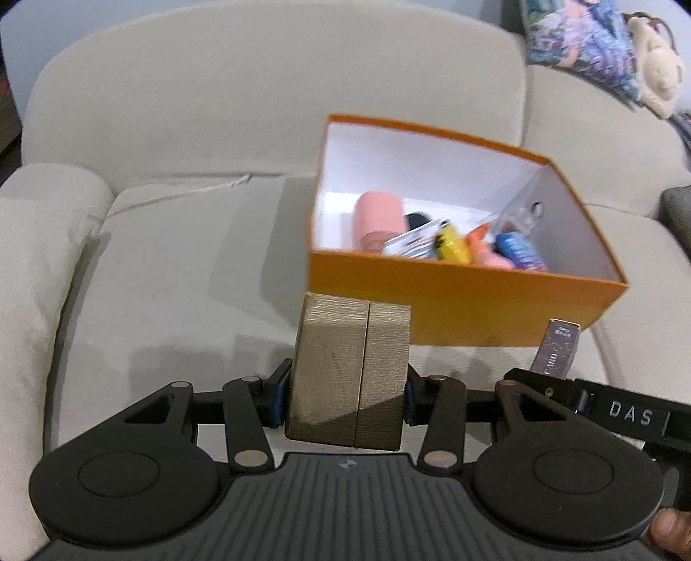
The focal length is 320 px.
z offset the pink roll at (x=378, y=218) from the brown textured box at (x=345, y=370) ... 19.6 cm
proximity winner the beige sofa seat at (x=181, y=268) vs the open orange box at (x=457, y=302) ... the open orange box
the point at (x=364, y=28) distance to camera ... 35.7 cm
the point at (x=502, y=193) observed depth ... 38.8 cm
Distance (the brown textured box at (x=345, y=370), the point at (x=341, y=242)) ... 25.5 cm
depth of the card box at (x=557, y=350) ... 17.5 cm
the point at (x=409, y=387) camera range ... 11.1 cm
